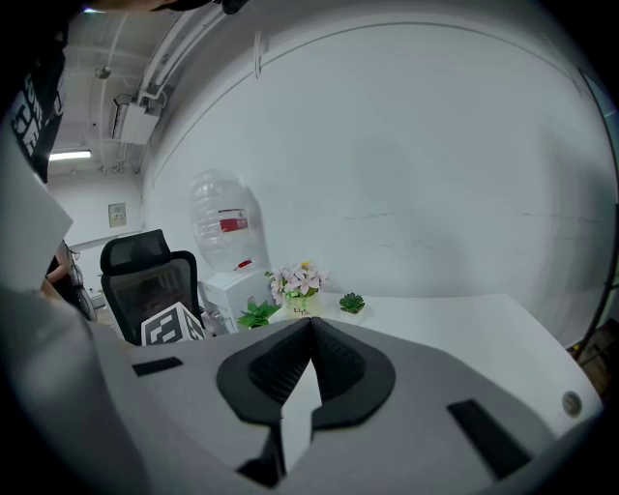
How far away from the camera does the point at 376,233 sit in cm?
52.9

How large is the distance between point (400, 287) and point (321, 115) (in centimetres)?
80.4

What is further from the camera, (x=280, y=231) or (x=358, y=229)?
(x=280, y=231)

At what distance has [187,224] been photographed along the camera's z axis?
4.002 ft

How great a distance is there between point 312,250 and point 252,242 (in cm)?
33.5

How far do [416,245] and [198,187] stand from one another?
0.947 meters

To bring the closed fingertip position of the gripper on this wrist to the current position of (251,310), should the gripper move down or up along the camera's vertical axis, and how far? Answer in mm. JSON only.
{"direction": "down", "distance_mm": 133}

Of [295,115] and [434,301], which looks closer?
[434,301]

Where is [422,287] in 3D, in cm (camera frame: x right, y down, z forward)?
(44.2, 16.3, 48.3)

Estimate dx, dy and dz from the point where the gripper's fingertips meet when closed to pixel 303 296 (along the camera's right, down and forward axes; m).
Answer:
(-0.014, 0.097, 0.318)

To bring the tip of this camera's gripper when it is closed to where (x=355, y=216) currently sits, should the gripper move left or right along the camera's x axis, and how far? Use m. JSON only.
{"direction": "right", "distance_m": 0.184}

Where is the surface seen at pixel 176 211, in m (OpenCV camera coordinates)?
(-1.549, -0.408, 1.322)

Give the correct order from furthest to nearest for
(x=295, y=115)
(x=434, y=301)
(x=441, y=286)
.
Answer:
1. (x=295, y=115)
2. (x=441, y=286)
3. (x=434, y=301)

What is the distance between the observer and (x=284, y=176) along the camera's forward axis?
25.47 inches

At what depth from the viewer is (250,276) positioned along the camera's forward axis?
68.0cm

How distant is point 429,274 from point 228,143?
1305mm

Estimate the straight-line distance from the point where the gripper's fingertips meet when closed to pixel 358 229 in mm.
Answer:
505

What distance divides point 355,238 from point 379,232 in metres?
0.097

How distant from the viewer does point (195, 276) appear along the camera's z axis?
2.018 feet

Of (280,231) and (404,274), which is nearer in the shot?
(404,274)

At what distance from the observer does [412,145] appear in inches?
15.91

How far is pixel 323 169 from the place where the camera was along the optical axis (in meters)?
0.565

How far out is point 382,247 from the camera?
53.0 cm

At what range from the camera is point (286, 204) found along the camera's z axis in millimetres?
671

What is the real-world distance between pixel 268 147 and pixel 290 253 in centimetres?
56.4

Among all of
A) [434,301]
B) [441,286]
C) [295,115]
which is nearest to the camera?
[434,301]

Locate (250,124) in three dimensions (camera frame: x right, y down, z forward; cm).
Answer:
(-35.3, -72.0, 67.6)
